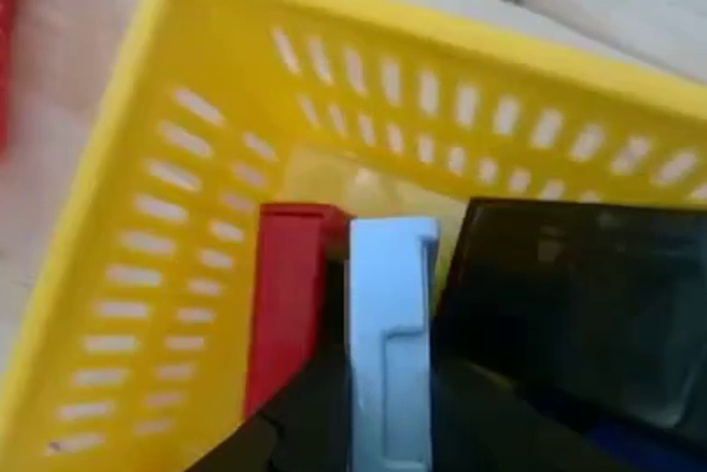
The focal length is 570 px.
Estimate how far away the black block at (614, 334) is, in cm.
9.4
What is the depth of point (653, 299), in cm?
9.1
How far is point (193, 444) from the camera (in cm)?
14.5
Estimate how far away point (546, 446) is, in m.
0.07
